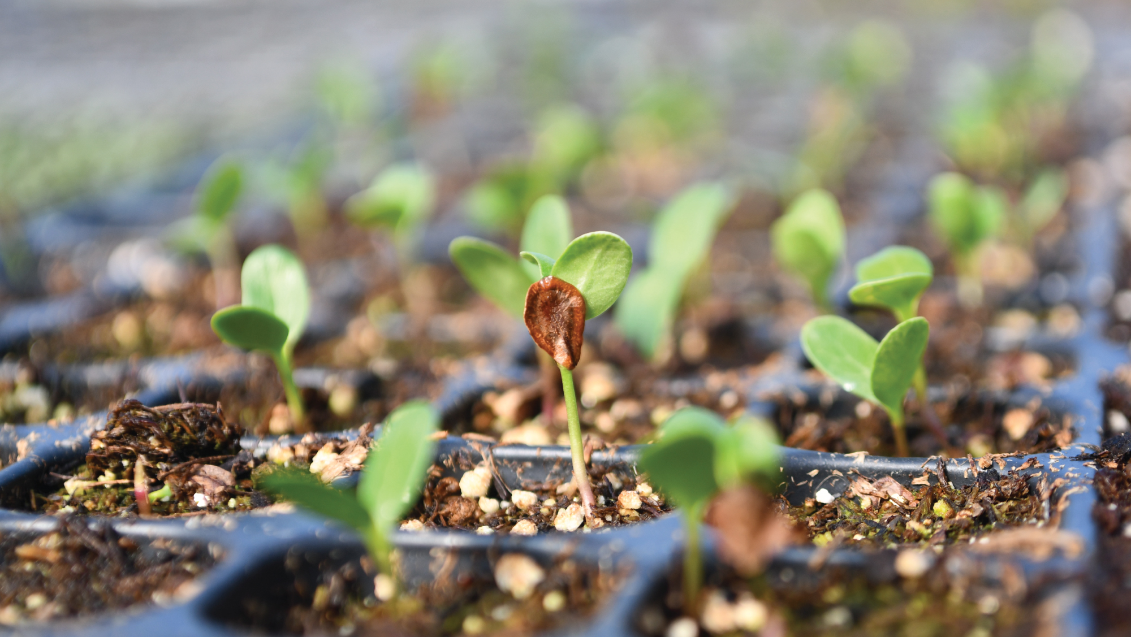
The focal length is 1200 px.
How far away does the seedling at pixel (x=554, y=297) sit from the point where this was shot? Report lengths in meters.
About 0.147m.

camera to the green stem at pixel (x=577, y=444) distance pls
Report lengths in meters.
About 0.155m.

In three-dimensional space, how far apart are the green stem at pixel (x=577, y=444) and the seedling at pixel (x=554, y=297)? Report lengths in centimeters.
About 2.0cm.

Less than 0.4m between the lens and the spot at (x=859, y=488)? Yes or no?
Yes.

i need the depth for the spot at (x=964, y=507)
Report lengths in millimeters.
About 151mm.

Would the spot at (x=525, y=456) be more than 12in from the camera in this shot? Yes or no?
No.

